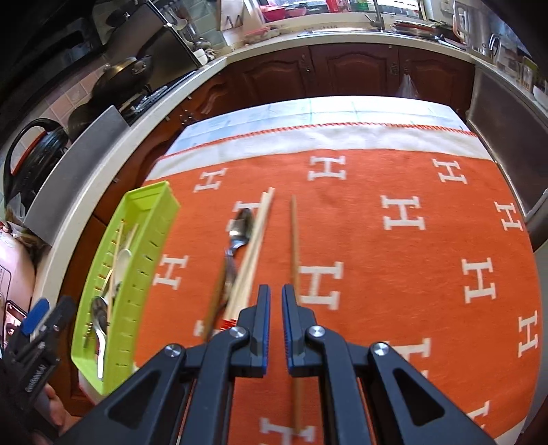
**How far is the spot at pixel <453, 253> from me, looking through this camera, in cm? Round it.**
15 cm.

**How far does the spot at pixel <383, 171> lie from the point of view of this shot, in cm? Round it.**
22 cm.

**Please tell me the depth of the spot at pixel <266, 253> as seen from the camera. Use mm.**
212 mm.

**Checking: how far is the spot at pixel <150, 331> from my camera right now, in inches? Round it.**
8 in.

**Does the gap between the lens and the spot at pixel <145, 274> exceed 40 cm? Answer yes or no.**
No.

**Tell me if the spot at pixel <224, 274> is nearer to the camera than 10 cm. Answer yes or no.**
No.

